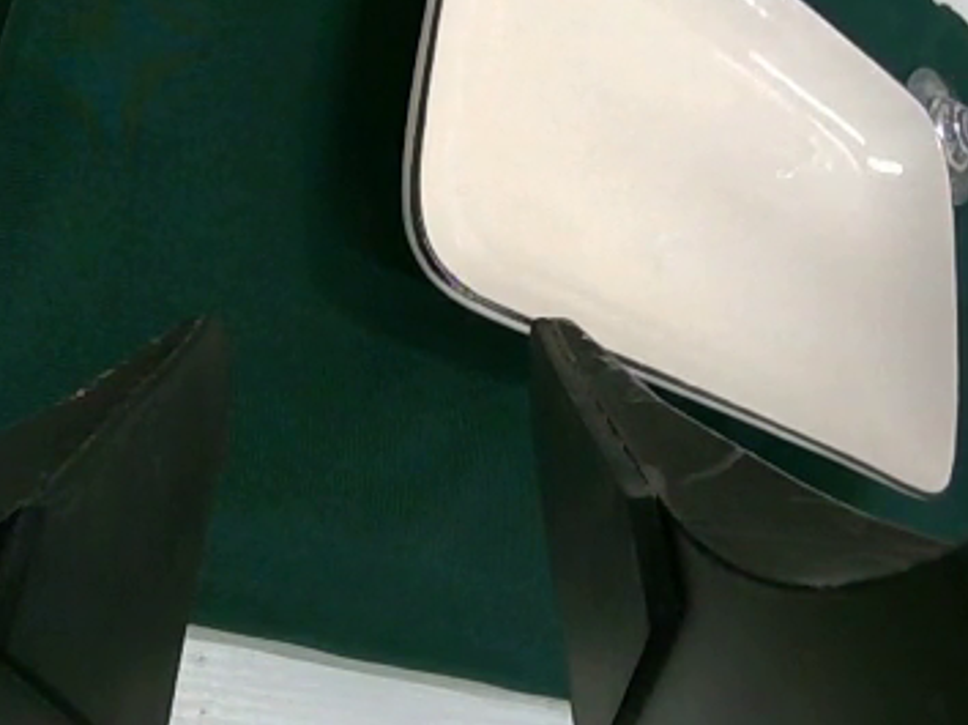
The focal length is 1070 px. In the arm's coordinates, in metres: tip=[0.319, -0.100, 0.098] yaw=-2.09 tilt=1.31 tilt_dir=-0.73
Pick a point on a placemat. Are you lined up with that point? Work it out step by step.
Placemat: at (168, 135)
Going straight down, the gripper lands at: (132, 425)
Offset right in the image ≈ -0.001 m
Offset up in the image ≈ 0.062 m
Image right, in the arm's axes = (cos(yaw), sin(yaw)) = (cos(-2.09), sin(-2.09)) = (-0.496, -0.868)
Image up, in the arm's axes = (-sin(yaw), cos(yaw)) = (0.868, -0.496)
Move = offset right * image right + offset up * image up = -0.001 * (-0.496, -0.868) + 0.062 * (0.868, -0.496) = (0.054, -0.030) m
Target = tip + move = (0.319, -0.100) + (0.054, -0.030) = (0.373, -0.130) m
Distance to move = sqrt(0.054^2 + (-0.030)^2) = 0.062 m
Lined up (within 0.02 m)? 0.062 >= 0.02, so no
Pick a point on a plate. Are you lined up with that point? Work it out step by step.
Plate: at (660, 157)
Going straight down, the gripper lands at: (132, 425)
Offset right in the image ≈ 0.158 m
Offset up in the image ≈ 0.097 m
Image right, in the arm's axes = (cos(yaw), sin(yaw)) = (cos(-2.09), sin(-2.09)) = (-0.496, -0.868)
Image up, in the arm's axes = (-sin(yaw), cos(yaw)) = (0.868, -0.496)
Move = offset right * image right + offset up * image up = 0.158 * (-0.496, -0.868) + 0.097 * (0.868, -0.496) = (0.006, -0.185) m
Target = tip + move = (0.319, -0.100) + (0.006, -0.185) = (0.325, -0.285) m
Distance to move = sqrt(0.006^2 + (-0.185)^2) = 0.185 m
Lined up (within 0.02 m)? 0.185 >= 0.02, so no
